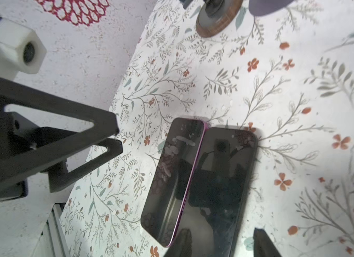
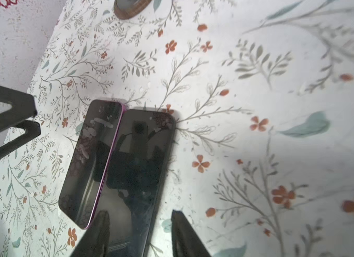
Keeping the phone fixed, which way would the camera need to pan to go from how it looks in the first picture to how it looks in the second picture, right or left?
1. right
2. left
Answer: 1
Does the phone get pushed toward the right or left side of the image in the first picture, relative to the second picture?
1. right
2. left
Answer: 1
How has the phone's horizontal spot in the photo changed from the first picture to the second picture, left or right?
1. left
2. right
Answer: 1
